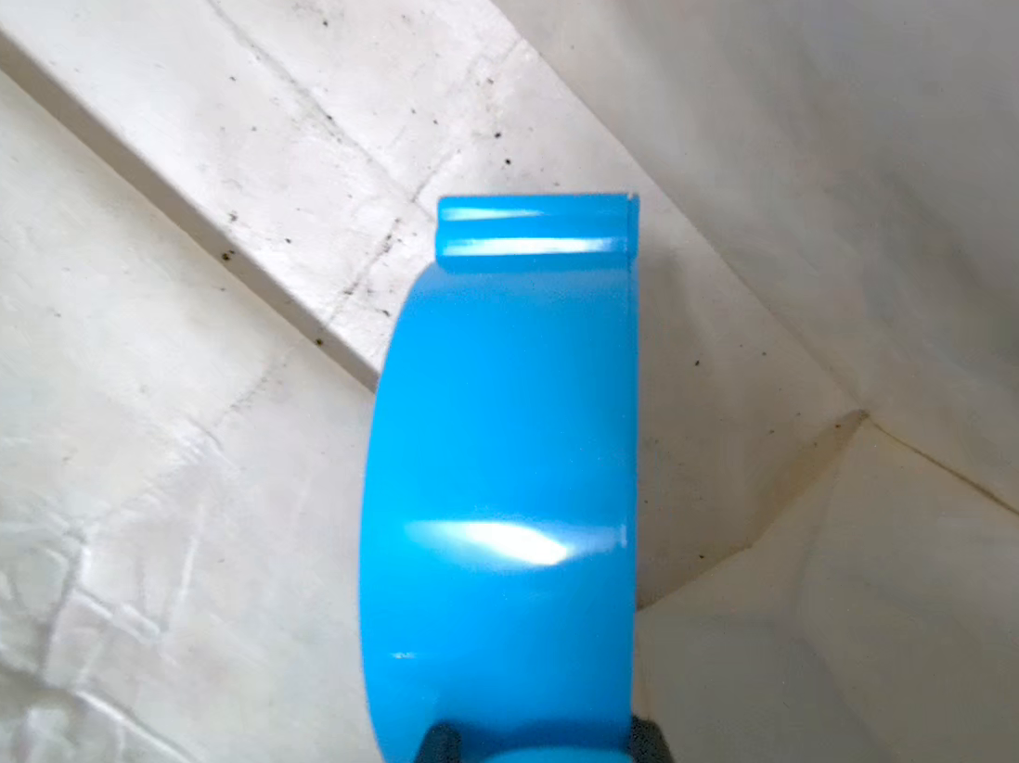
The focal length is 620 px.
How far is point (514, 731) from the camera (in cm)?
8.3
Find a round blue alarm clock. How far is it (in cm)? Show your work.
Pixel: (503, 489)
Opposite edges: (358, 588), (635, 590)
Apparent span = √((635 - 358)² + (590 - 588)²) = 277 px
Real span ≈ 3.7 cm
Depth = focal length · real span / apparent span = 620 · 3.7 / 277 = 8.3 cm
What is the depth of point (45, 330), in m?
0.107
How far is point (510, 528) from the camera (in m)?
0.083
